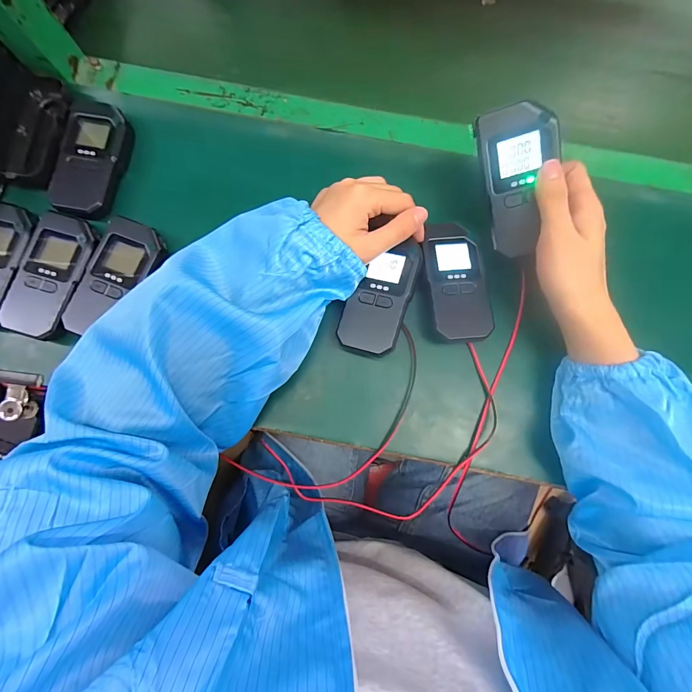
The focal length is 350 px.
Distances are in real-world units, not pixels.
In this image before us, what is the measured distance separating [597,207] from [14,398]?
0.533 metres

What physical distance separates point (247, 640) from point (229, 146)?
0.424 meters

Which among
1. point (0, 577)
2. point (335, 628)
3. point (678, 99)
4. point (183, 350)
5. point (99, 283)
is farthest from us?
point (678, 99)

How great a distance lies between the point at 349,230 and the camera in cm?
28.4

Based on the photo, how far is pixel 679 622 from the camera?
0.228 m

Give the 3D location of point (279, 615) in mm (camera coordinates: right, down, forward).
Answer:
(-45, 181, 233)

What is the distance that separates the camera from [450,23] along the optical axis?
0.422 metres

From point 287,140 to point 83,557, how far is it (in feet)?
1.251

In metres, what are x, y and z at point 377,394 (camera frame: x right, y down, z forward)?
(0.030, 0.046, 0.331)

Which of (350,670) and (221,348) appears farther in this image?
(221,348)

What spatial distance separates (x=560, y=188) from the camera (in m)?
0.271

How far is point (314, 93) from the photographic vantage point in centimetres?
50.6

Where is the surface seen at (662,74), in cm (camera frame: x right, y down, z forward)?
(38.3, -32.8, 42.0)

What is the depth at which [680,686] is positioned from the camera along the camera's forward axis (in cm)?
20.3

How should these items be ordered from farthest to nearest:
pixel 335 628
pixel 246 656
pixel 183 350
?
pixel 183 350
pixel 335 628
pixel 246 656

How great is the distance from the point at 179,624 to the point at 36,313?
287 millimetres

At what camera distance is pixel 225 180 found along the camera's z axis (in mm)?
373

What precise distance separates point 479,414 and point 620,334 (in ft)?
0.420

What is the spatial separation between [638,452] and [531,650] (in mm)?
162

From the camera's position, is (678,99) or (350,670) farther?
(678,99)

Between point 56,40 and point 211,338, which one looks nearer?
point 211,338

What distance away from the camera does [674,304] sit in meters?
0.364

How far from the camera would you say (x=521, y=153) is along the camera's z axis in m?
0.280
